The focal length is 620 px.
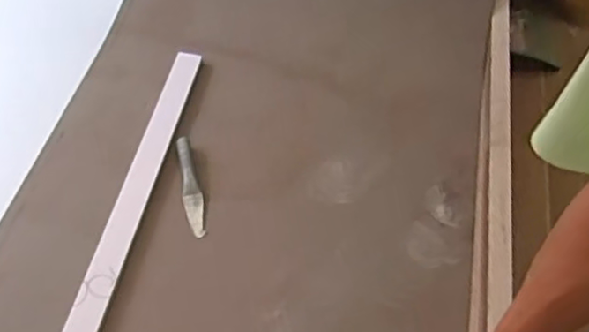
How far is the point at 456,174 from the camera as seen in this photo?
1.225m

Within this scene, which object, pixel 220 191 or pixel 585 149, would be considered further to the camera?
pixel 220 191

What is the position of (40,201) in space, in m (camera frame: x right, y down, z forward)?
(-0.449, 0.062, 1.049)

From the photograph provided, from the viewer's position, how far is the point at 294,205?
1132mm

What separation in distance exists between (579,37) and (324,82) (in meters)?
1.209

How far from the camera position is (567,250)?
1.823 feet

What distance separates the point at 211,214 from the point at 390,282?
320 millimetres

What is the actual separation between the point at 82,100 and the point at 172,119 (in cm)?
18.3

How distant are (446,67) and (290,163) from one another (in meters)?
0.540

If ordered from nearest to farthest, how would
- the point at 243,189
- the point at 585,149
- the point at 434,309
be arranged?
the point at 585,149
the point at 434,309
the point at 243,189

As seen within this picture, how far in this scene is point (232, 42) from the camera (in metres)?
1.556

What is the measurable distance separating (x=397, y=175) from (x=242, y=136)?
30.6cm

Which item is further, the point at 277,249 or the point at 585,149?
the point at 277,249

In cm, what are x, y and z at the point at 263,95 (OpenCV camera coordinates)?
(-7.2, -15.3, 138.2)

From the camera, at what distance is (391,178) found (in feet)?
3.950

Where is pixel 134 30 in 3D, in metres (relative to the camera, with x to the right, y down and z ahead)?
(-0.350, -0.296, 1.338)

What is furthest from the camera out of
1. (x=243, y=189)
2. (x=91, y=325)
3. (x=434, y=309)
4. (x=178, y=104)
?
(x=178, y=104)

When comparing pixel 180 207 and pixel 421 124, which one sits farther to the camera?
pixel 421 124

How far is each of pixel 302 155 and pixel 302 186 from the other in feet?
0.323

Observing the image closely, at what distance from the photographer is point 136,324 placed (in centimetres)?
93.9

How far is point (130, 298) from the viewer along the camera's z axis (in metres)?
0.965

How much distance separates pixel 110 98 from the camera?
122.9 cm

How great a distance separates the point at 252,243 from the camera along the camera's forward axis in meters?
1.070
